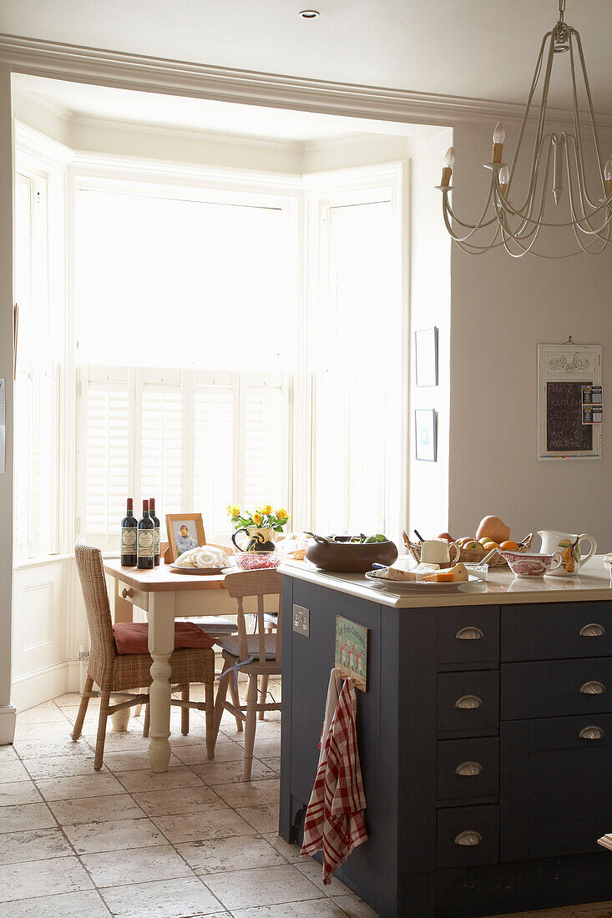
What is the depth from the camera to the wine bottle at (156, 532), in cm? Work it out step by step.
Edges: (152, 497), (159, 565)
Real size parallel to the image plane ~ 31.9 cm
Apparent size = sqrt((159 - 152)**2 + (565 - 497)**2) = 68 px
Focal length ~ 920 px
Distance from the camera = focal length * real size / apparent size = 920 * 31.9 / 68 = 431.6 cm
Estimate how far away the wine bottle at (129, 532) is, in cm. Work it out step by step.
Edges: (129, 497), (128, 566)
Real size parallel to the image plane ~ 32.6 cm
Apparent size = sqrt((129 - 128)**2 + (566 - 497)**2) = 69 px
Distance from the camera = focal length * real size / apparent size = 920 * 32.6 / 69 = 434.7 cm
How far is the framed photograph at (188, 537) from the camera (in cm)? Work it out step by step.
Edges: (173, 514), (173, 562)
Real size parallel to the image plane ~ 24.4 cm
Apparent size = 562 - 514 = 48 px
Distance from the camera = focal length * real size / apparent size = 920 * 24.4 / 48 = 467.7 cm
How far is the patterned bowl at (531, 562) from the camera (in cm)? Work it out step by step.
Edges: (501, 556), (562, 560)
Real size parallel to the image plane ~ 18.5 cm
Apparent size = sqrt((562 - 501)**2 + (560 - 556)**2) = 61 px
Distance from the camera = focal length * real size / apparent size = 920 * 18.5 / 61 = 279.0 cm
